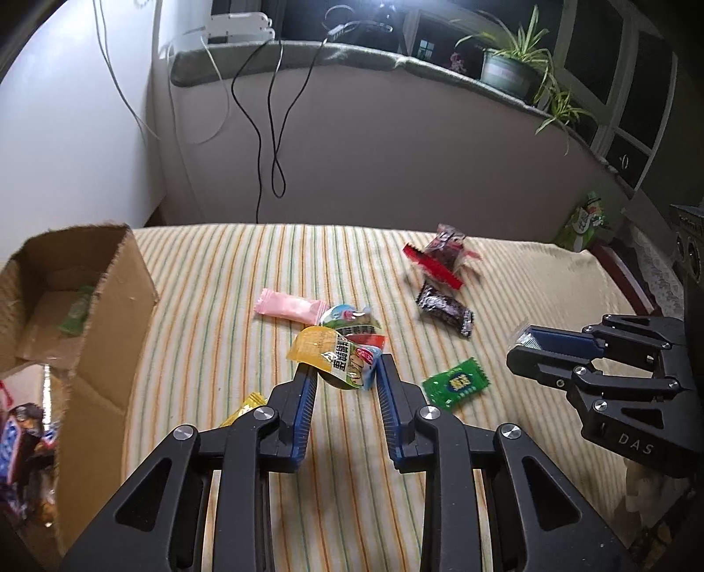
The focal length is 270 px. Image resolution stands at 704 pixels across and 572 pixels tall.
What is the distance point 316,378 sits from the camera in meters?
0.108

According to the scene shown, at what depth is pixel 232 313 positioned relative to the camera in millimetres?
173

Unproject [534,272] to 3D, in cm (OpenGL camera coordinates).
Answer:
(22.0, 2.3, -26.1)

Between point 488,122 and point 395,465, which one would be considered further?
point 488,122

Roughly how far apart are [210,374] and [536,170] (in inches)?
31.25

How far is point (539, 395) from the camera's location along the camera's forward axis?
0.531ft

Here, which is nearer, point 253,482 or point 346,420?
point 253,482

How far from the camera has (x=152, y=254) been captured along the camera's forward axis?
194 millimetres

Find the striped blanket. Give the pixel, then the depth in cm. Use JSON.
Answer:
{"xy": [263, 246], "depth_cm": 21.9}

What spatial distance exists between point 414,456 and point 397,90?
0.541 metres

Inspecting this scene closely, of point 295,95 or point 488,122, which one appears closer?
point 295,95

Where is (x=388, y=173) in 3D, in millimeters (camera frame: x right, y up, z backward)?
(87, 249, -526)

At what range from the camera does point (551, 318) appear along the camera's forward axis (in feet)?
0.712

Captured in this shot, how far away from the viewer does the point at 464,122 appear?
17.59 inches

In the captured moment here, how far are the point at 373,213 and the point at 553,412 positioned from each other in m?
0.533

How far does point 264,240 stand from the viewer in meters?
0.224

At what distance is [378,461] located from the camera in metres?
0.125

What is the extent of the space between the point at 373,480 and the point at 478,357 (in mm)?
116

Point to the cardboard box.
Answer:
(110, 281)

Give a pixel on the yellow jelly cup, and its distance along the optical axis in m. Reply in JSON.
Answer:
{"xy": [334, 357], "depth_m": 0.110}
